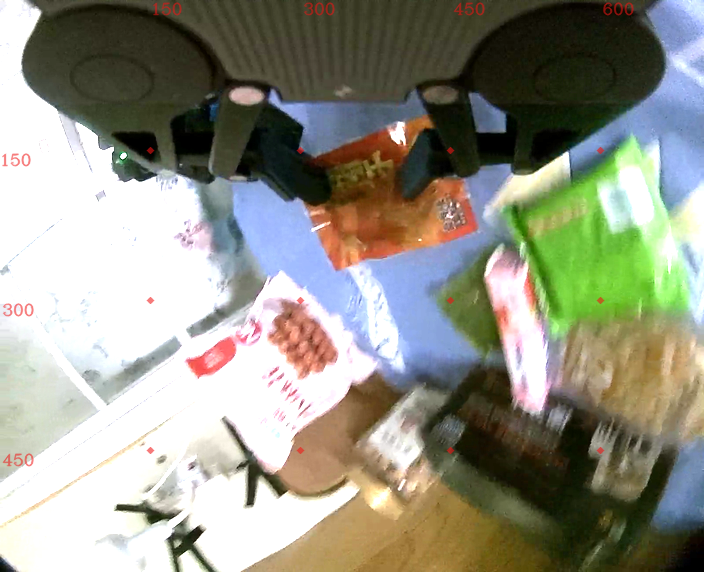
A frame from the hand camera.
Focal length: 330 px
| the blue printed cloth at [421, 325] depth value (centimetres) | 30.3 |
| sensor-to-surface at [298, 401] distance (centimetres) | 43.0 |
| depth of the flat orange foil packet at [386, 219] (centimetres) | 16.4 |
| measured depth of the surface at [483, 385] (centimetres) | 23.4 |
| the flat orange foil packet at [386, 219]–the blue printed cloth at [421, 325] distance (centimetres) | 16.8 |
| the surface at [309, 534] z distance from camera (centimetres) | 32.1 |
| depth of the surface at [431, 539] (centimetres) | 27.0 |
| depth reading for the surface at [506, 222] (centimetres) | 16.3 |
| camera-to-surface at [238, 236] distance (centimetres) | 68.0 |
